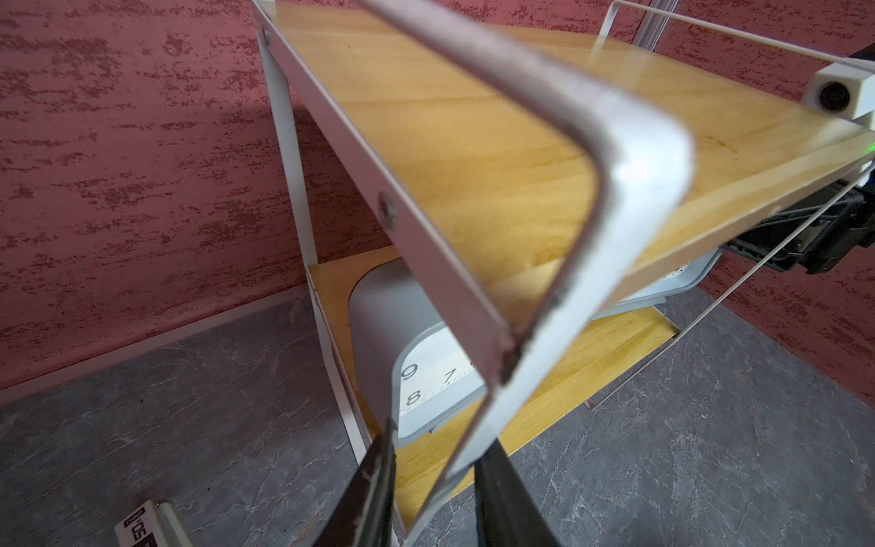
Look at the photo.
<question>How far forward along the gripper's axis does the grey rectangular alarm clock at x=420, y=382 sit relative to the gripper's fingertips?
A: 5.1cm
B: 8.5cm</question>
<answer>A</answer>
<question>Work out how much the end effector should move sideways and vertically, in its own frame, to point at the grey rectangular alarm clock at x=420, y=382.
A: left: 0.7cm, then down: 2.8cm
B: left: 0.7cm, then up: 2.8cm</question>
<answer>A</answer>
